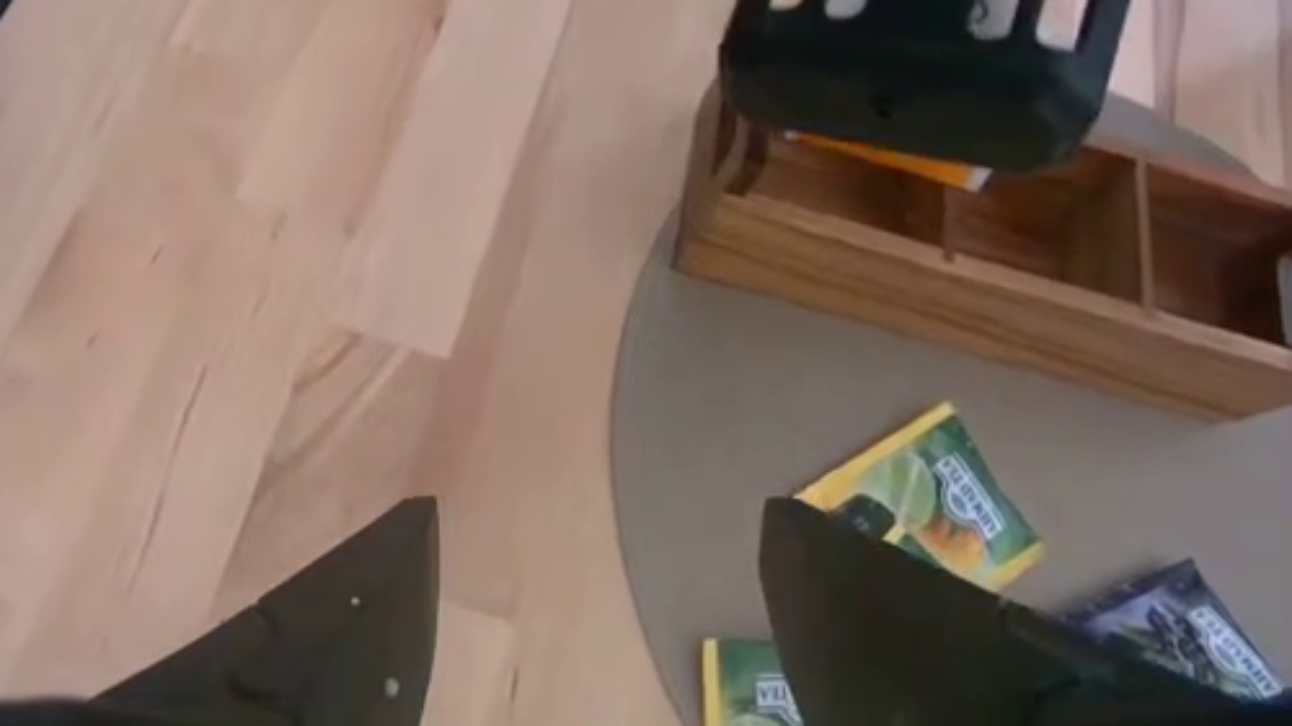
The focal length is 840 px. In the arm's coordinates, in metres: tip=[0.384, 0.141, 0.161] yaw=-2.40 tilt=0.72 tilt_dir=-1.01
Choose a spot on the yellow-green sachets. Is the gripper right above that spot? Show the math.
Yellow-green sachets: pixel (923, 502)
Going straight down, the gripper lands at: (481, 628)
Error right in the image ≈ 0.158 m
Error up in the image ≈ 0.045 m
Image right, in the arm's axes = (cos(yaw), sin(yaw)) = (cos(-2.40), sin(-2.40)) = (-0.737, -0.675)
Image up, in the arm's axes = (-sin(yaw), cos(yaw)) = (0.675, -0.737)
Move = error right * image right + error up * image up = 0.158 * (-0.737, -0.675) + 0.045 * (0.675, -0.737) = (-0.086, -0.140) m
Target = tip + move = (0.384, 0.141) + (-0.086, -0.140) = (0.298, 0.001) m
Distance to move = sqrt((-0.086)^2 + (-0.140)^2) = 0.164 m
Lined up (within 0.02 m)? 0.164 >= 0.02, so no
